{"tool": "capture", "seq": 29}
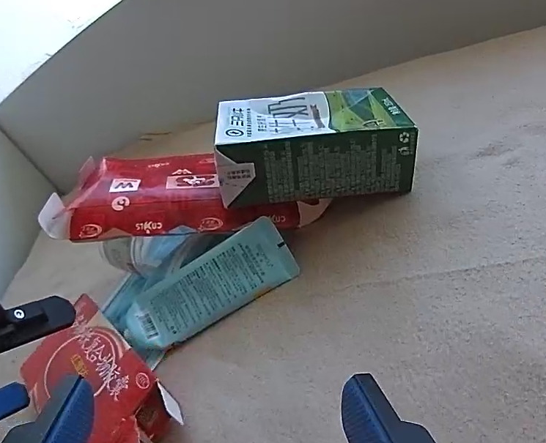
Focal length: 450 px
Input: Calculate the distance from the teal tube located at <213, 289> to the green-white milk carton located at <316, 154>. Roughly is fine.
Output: In the real scene, the teal tube located at <213, 289> and the green-white milk carton located at <316, 154> are separated by 9 centimeters, point to point.
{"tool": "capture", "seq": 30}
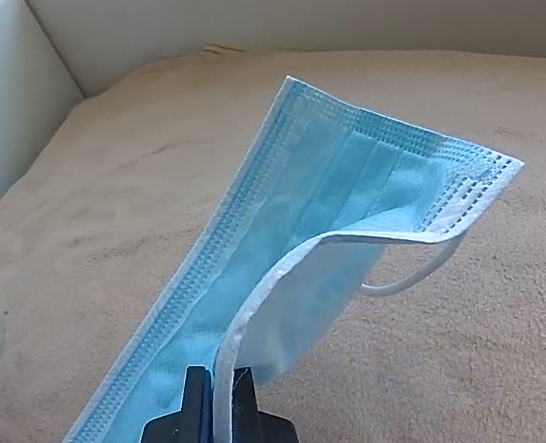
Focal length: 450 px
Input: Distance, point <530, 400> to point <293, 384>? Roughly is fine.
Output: Straight-line distance, point <530, 400> to point <293, 384>: 8 centimeters.
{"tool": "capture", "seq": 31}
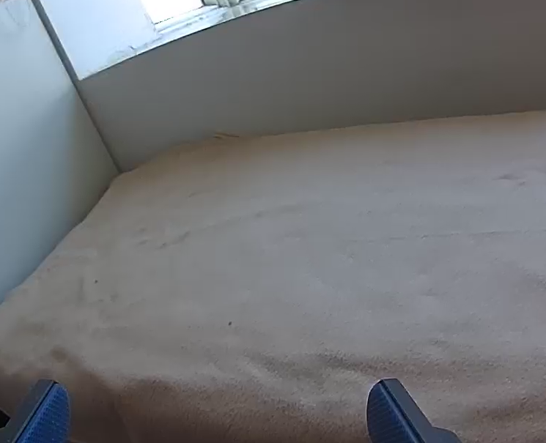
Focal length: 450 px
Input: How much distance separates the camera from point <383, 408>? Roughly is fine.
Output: Seen from the camera, point <383, 408> lies at a depth of 11 centimeters.
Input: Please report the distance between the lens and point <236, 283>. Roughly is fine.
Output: In this image, the depth of point <236, 283> is roughly 35 centimeters.
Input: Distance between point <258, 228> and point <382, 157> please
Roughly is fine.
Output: The distance of point <258, 228> from point <382, 157> is about 16 centimeters.
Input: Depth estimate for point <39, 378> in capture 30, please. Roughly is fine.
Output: The camera's distance to point <39, 378> in capture 30 comes out to 19 centimeters.
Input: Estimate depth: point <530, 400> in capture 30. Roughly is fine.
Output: The range from the camera to point <530, 400> in capture 30 is 12 centimeters.
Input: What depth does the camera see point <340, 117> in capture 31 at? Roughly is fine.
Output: The camera sees point <340, 117> in capture 31 at a depth of 62 centimeters.
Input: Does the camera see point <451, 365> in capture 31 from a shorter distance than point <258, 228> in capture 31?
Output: Yes.
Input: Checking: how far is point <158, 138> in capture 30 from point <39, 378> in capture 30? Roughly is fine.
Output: distance from point <158, 138> in capture 30 to point <39, 378> in capture 30 is roughly 21 centimeters
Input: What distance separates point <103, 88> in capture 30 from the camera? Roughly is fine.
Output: The estimated depth of point <103, 88> in capture 30 from the camera is 59 centimeters.
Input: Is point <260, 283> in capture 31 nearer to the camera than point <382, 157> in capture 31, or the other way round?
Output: Of point <382, 157> in capture 31 and point <260, 283> in capture 31, nearest the camera position is point <260, 283> in capture 31.
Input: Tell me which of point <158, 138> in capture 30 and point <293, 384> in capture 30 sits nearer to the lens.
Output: Looking at point <158, 138> in capture 30 and point <293, 384> in capture 30, what sits nearer the lens is point <293, 384> in capture 30.
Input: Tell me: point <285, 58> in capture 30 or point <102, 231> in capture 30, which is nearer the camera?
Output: Between point <285, 58> in capture 30 and point <102, 231> in capture 30, the one that comes first in depth is point <102, 231> in capture 30.
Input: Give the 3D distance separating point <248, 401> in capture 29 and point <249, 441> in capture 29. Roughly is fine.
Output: The distance of point <248, 401> in capture 29 from point <249, 441> in capture 29 is about 2 centimeters.
